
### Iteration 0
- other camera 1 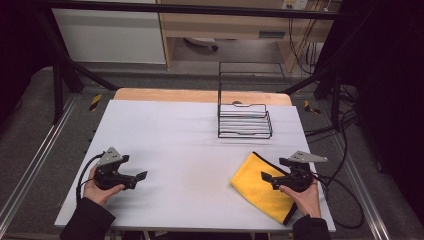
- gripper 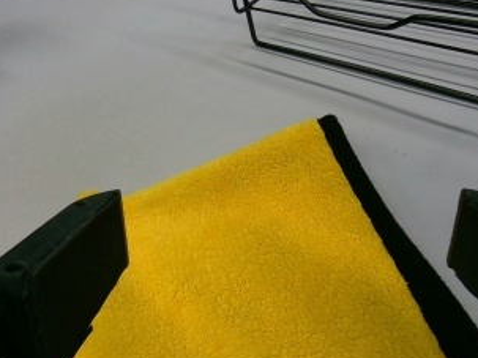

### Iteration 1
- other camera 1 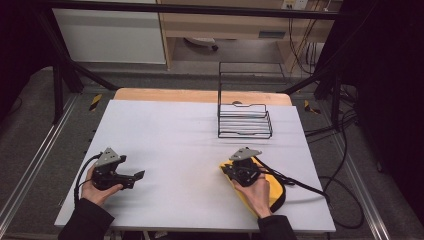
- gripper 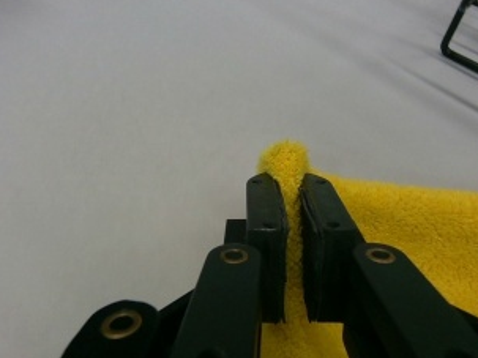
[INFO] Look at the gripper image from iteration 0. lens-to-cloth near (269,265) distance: 16.5 centimeters
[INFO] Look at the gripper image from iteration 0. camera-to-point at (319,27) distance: 28.7 centimeters
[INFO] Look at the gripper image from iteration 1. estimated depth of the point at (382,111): 17.6 centimeters
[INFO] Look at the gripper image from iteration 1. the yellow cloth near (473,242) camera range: 10.7 centimeters
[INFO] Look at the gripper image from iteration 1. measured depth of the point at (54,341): 13.5 centimeters
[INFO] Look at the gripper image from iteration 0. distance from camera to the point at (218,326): 15.2 centimeters
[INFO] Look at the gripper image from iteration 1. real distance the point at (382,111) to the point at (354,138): 2.4 centimeters
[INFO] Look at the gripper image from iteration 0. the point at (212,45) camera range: 30.6 centimeters
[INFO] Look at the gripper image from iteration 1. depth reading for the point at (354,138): 16.9 centimeters
